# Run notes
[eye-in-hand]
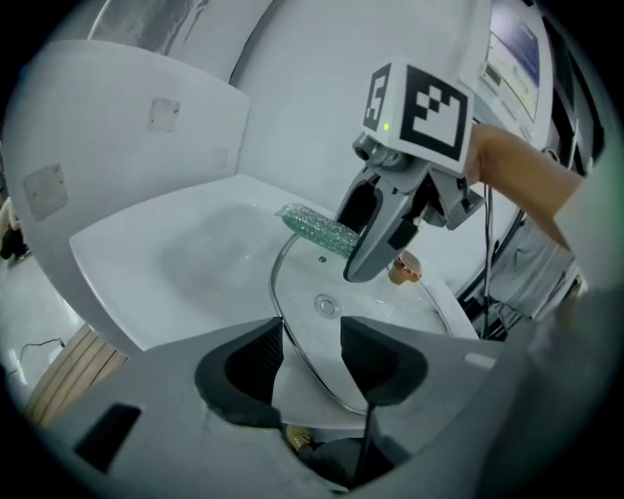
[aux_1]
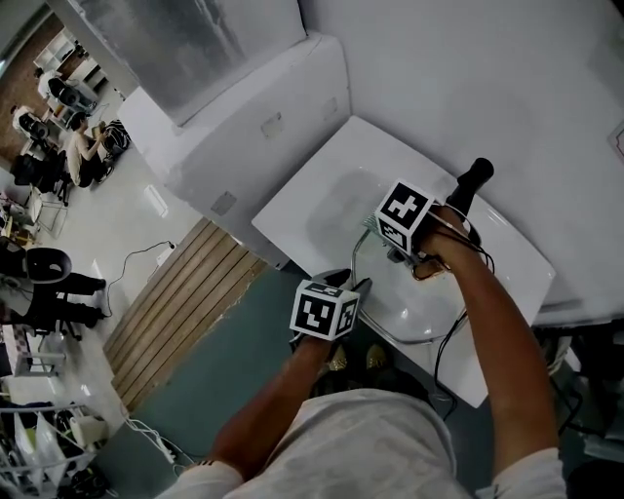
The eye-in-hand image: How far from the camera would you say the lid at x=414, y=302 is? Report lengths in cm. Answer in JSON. {"value_cm": 27.3}
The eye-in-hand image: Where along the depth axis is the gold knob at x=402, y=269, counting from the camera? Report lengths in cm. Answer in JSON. {"value_cm": 14.7}
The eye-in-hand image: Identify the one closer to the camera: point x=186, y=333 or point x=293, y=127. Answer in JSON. {"value": "point x=186, y=333"}
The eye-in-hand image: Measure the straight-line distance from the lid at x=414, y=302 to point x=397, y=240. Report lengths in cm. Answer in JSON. {"value_cm": 25.6}
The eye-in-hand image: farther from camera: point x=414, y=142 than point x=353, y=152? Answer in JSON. {"value": false}
